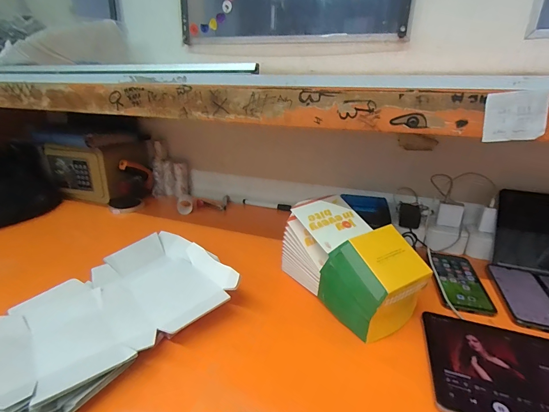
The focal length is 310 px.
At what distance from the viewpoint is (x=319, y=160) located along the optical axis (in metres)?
0.888

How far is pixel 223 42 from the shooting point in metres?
0.779

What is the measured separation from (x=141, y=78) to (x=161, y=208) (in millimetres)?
516

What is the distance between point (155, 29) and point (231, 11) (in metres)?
0.301

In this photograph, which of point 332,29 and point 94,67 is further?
point 332,29

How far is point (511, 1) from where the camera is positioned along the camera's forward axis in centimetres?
59.6

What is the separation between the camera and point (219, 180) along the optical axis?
3.023 feet

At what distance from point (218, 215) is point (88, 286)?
46.6cm

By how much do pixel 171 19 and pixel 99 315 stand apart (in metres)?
0.855

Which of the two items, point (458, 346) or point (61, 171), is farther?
point (61, 171)

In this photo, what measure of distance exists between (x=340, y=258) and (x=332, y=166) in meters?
0.472

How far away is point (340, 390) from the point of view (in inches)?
15.69

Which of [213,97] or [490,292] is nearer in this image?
[213,97]

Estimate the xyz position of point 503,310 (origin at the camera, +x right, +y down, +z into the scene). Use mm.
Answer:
(368, 168, 511)

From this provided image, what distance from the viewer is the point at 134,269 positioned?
55.0 centimetres

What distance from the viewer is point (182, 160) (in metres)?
0.975

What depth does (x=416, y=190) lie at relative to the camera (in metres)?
0.760

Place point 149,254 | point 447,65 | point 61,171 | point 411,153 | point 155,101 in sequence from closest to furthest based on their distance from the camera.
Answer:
point 155,101
point 149,254
point 447,65
point 411,153
point 61,171

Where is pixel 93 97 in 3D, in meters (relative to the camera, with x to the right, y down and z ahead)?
(-0.321, -0.192, 0.548)

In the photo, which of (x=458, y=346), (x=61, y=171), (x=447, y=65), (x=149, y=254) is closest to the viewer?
(x=458, y=346)

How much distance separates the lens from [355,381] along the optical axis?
40.5 cm

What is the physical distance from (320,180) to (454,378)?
61.3cm

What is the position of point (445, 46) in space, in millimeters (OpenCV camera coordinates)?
(349, -326, 645)
